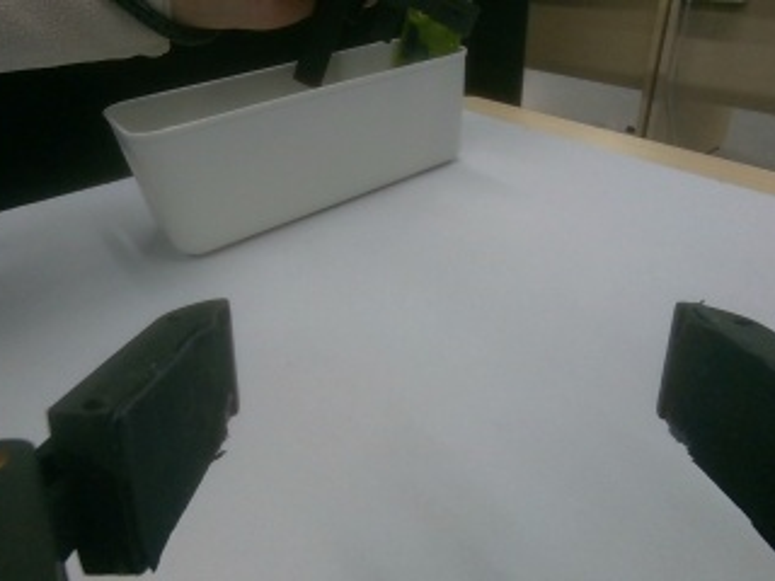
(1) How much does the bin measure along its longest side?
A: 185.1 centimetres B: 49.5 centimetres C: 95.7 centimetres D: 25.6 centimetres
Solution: D
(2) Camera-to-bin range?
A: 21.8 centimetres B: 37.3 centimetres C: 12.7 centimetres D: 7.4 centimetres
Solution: B
